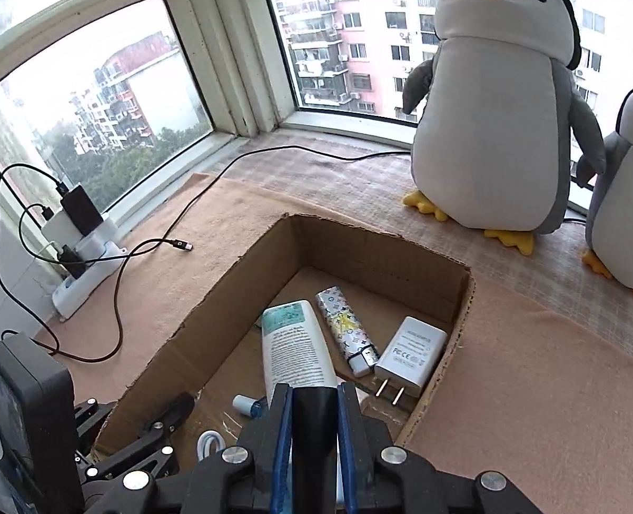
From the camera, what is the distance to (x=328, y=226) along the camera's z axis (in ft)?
0.87

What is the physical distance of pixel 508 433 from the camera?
6.98 inches

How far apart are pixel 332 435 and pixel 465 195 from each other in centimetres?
26.9

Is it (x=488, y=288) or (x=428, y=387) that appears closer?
(x=428, y=387)

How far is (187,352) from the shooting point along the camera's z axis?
0.23 m

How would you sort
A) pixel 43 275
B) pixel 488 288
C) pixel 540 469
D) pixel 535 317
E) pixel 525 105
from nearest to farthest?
pixel 540 469
pixel 525 105
pixel 535 317
pixel 488 288
pixel 43 275

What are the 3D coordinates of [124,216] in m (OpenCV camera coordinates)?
(-0.305, -0.075, 0.455)

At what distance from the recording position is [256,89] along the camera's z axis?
513mm

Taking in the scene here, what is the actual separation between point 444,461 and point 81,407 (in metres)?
0.27

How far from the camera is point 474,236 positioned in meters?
0.32

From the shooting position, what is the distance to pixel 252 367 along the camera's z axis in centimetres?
25.2

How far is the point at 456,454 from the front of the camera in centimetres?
17.7

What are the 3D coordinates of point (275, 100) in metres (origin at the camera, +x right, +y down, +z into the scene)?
(-0.072, -0.284, 0.537)

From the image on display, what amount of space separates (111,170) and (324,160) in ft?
1.14

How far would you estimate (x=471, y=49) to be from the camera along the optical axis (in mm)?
215

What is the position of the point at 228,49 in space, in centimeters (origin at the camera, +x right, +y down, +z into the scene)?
(-14.5, -35.9, 45.9)

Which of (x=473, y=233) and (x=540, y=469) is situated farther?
(x=473, y=233)

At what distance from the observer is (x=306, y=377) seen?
0.19m

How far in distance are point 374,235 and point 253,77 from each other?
16.44 inches

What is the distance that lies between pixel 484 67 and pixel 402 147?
0.768 ft

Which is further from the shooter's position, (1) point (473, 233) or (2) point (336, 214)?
(2) point (336, 214)

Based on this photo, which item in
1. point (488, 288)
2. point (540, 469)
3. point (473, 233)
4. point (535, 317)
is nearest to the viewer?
point (540, 469)

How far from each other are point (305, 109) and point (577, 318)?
21.10 inches
